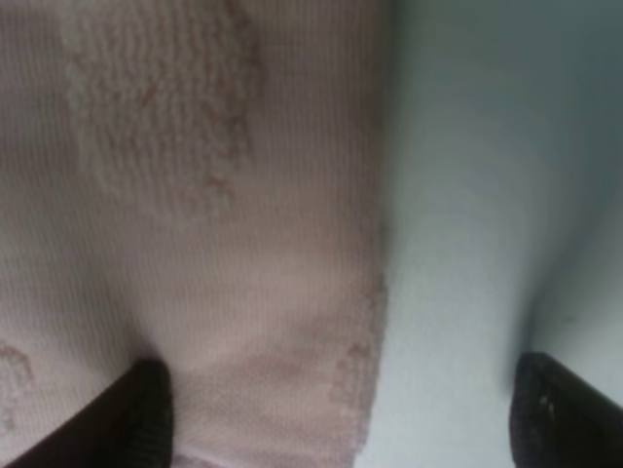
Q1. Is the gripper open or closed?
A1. The gripper is open, with a wide gap between its two dark fingers.

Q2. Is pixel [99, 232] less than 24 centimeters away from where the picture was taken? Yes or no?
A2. yes

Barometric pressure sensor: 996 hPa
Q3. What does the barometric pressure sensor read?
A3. 996 hPa

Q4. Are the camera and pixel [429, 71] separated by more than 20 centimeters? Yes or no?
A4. no

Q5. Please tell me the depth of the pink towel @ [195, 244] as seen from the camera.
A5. ~10.3 centimeters

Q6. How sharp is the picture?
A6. Blurry and soft

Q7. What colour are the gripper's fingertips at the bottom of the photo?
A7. Black

